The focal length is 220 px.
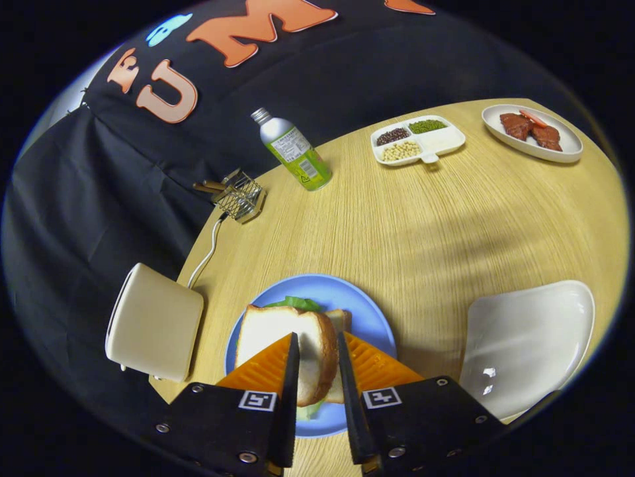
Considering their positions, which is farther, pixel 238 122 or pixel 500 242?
pixel 238 122

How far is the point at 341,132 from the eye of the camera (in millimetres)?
572

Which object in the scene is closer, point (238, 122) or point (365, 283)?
point (365, 283)

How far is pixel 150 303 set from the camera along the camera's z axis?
26.1cm

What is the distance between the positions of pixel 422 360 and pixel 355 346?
2.99 inches

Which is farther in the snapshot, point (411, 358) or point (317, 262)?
point (317, 262)

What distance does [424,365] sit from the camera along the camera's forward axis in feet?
0.432

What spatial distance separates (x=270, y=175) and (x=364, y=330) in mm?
569

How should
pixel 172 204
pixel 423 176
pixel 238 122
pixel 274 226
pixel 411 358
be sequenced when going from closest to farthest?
pixel 411 358 → pixel 423 176 → pixel 274 226 → pixel 238 122 → pixel 172 204

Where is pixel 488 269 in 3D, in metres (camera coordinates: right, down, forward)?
(0.155, 0.030, 0.149)

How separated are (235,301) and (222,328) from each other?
5.8 centimetres

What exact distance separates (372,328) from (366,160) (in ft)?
1.095

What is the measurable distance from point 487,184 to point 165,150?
44.59 inches

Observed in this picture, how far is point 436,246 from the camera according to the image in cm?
19.8

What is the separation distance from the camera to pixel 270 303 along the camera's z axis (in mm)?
249

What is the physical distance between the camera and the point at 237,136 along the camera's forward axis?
2.176 feet

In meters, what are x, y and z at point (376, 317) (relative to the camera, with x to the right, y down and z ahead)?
(0.050, 0.075, 0.166)

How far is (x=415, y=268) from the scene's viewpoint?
0.197 m

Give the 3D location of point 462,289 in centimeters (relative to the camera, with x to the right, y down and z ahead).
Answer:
(12.8, 5.0, 15.6)

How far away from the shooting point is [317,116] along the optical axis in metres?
0.538

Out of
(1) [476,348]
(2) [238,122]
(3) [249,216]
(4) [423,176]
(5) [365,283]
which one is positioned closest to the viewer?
(1) [476,348]

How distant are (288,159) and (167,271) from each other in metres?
0.855

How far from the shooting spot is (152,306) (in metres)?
0.262
